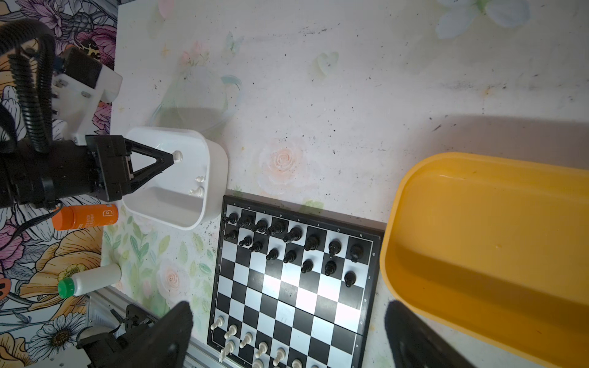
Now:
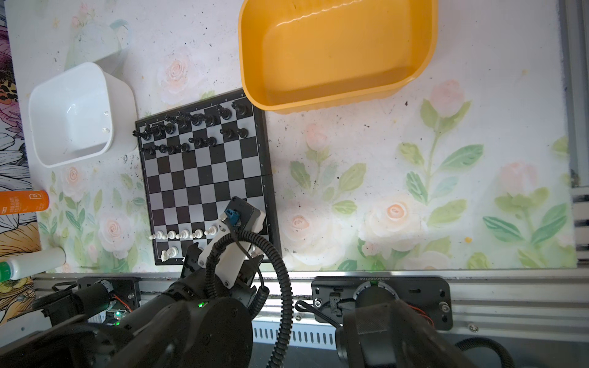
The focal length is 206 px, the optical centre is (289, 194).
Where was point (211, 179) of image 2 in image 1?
[293, 302]
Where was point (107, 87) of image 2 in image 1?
[209, 166]
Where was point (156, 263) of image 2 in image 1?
[209, 342]
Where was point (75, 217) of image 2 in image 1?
[139, 246]
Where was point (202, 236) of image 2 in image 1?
[267, 352]
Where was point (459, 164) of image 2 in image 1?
out of view
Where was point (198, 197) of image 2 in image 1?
[273, 311]
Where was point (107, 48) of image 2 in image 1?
[212, 100]
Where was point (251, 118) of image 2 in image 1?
[365, 266]
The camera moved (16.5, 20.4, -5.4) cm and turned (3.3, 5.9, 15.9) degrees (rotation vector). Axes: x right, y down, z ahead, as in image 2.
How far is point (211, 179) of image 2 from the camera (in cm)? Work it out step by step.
Match in image 1: (293, 302)
Lens distortion: small, but non-square pixels can throw off triangulation
Depth by eye ≈ 38.2 cm
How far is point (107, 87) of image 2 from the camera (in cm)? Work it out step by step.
Match in image 1: (209, 166)
Lens distortion: small, but non-square pixels can throw off triangulation
Depth by eye ≈ 38.1 cm
